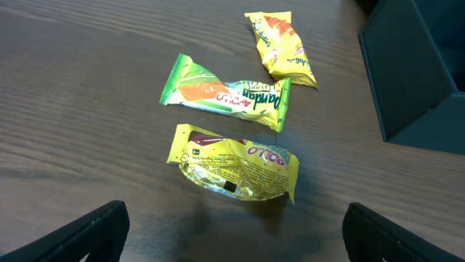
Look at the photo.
How far left or right, up or down, and forward or back must the fingertips move to reach the crinkled yellow snack packet at pixel (285, 60)? 5.5 centimetres to the right / 2.8 centimetres up / 19.1 centimetres forward.
Please find the distance between the green-and-orange packet at pixel (251, 100) and the gripper's fingertips. 14.3 centimetres.
Quick one: lateral offset from the jaws to the yellow foil packet at pixel (245, 169)? 1.0 centimetres to the right.
how far forward must the claw go to be level with the yellow foil packet at pixel (245, 169) 8.2 centimetres.
